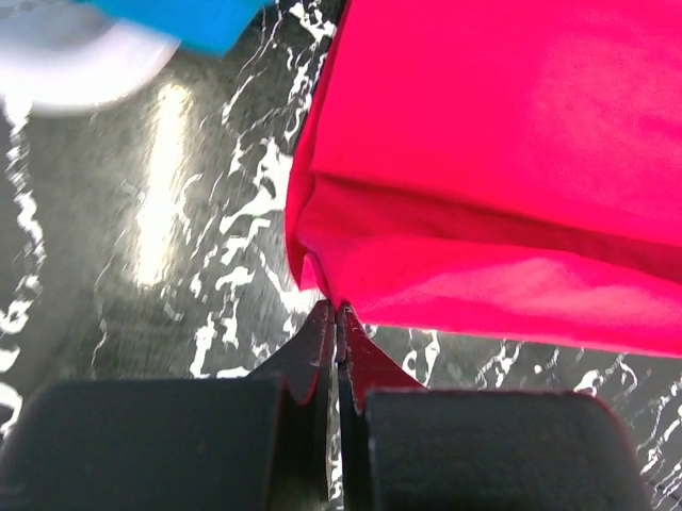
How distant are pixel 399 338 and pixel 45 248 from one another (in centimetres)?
22.2

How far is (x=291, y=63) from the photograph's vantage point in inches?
8.18

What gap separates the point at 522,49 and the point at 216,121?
0.551 ft

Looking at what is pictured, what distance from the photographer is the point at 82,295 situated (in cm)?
24.1

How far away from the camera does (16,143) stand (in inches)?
7.93

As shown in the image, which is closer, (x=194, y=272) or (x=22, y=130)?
(x=22, y=130)

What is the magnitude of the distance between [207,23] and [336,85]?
0.12m

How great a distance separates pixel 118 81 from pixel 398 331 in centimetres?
22.9

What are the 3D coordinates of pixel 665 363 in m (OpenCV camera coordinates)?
(0.279, 0.090, 0.355)

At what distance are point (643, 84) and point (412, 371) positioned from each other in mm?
258

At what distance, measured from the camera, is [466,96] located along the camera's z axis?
228 millimetres

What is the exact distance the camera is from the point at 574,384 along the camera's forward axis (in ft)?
1.14

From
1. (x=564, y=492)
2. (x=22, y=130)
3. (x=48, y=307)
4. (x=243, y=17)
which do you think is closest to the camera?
(x=564, y=492)

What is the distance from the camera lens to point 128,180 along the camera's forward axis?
0.715ft

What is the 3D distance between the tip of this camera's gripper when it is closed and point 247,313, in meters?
0.13

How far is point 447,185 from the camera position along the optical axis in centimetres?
24.4

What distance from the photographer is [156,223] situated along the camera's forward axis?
230mm

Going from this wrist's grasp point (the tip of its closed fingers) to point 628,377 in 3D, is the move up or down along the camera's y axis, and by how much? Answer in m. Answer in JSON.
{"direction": "down", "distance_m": 0.082}

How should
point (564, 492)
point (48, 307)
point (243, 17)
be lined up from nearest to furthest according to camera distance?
point (564, 492) < point (243, 17) < point (48, 307)

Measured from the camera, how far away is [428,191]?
243 mm

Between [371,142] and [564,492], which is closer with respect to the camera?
[564,492]

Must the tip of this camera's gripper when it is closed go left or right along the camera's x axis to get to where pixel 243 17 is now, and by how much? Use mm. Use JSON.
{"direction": "left", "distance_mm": 24}

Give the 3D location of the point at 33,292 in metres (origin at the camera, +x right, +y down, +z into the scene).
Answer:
(-0.176, 0.019, 0.235)

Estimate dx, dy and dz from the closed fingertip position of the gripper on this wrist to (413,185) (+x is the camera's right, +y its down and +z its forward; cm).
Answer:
(4.3, -6.2, 9.0)

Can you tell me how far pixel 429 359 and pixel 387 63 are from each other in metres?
0.20

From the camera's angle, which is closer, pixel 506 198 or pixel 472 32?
pixel 472 32

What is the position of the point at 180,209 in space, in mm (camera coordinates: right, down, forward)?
(-90, -28, 229)
